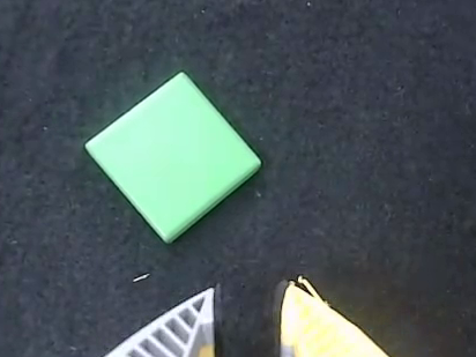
How far is the green square located at (173, 155) to the black cloth located at (470, 93)? Use a full sentence. -> Between the green square and the black cloth, the distance is 9.1 cm.
how wide would u say the green square is
Tell me briefly. -> Width-wise, the green square comes in at 3.3 cm.
